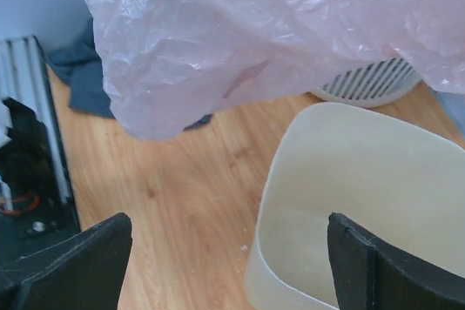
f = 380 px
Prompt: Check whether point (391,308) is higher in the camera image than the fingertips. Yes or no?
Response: No.

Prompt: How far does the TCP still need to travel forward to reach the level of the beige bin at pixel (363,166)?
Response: Something like 22.2 cm.

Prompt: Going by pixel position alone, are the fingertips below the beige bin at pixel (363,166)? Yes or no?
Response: Yes.

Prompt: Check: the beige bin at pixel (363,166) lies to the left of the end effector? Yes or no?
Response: No

